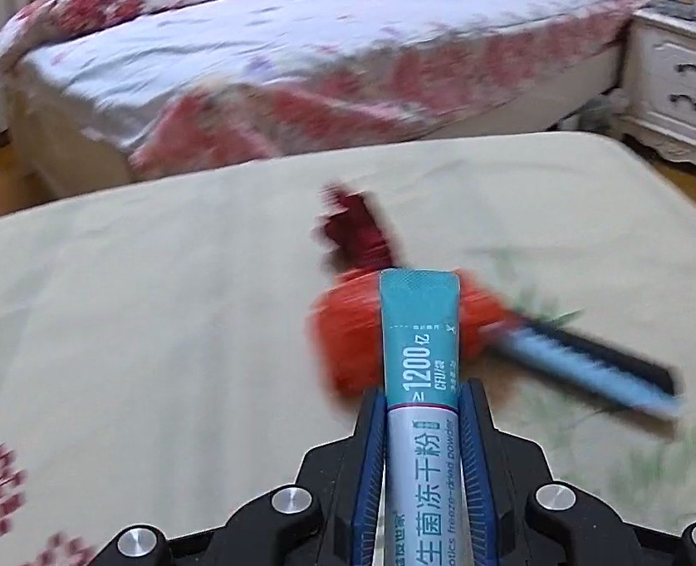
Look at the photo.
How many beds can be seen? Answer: one
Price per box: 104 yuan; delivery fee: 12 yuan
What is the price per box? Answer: 104 yuan
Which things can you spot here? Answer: sachet, orange-red crumpled item, dark red item, blue and black item, table, bed, nightstand
Is the surface at x=447, y=498 in excess of 20 cm from the lens? Reply YES or NO. Answer: NO
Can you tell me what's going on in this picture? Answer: A black and blue gripper holds a slim teal and white packet above a cloth-covered surface with a few blurry items on it, with a bed behind.
